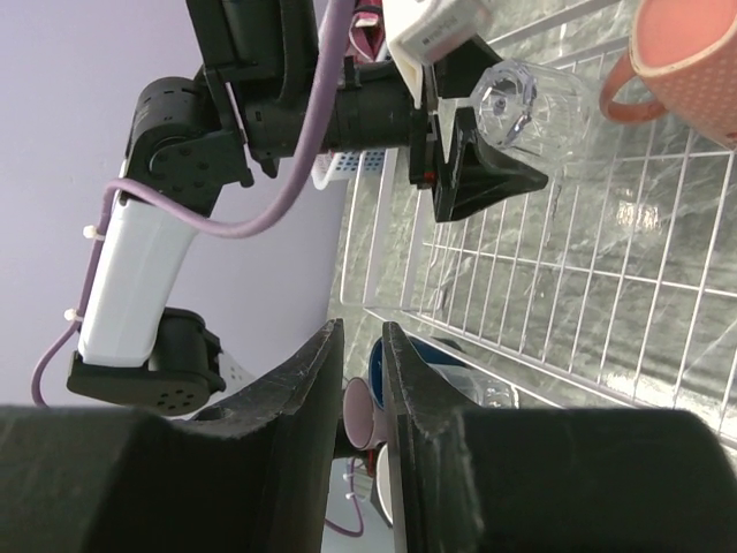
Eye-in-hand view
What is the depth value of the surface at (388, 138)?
About 30 centimeters.
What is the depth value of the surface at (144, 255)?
About 33 centimeters.
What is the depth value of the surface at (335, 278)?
About 89 centimeters.
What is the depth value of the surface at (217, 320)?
About 87 centimeters.
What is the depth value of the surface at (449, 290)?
About 57 centimeters.
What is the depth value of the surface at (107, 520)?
About 3 centimeters.
